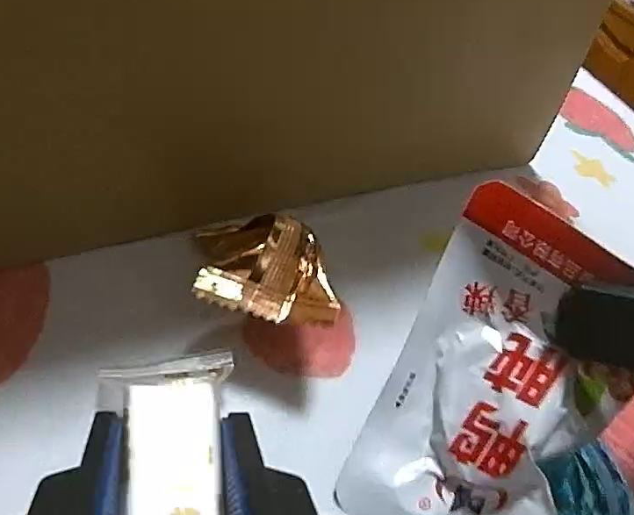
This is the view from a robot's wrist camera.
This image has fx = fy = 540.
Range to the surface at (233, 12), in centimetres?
11.8cm
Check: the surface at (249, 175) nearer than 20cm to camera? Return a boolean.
True
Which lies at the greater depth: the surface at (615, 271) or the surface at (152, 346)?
The surface at (152, 346)
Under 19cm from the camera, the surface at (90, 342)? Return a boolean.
True
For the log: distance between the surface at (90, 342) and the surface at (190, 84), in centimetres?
7.5cm
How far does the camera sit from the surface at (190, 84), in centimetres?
12.9cm
